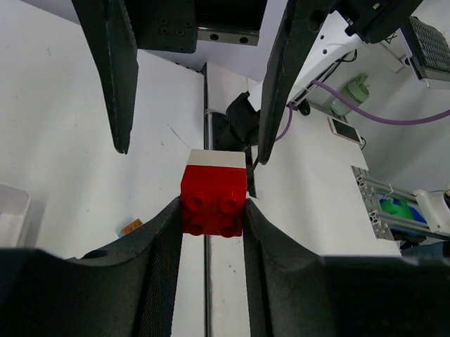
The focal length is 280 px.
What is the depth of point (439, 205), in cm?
89.9
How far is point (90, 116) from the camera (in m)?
0.505
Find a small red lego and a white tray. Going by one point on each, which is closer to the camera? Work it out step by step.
Small red lego: at (214, 178), depth ≈ 13.5 cm
White tray: at (15, 199), depth ≈ 33.8 cm
Depths: 13.5 < 33.8
Closer: small red lego
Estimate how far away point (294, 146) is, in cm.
78.4
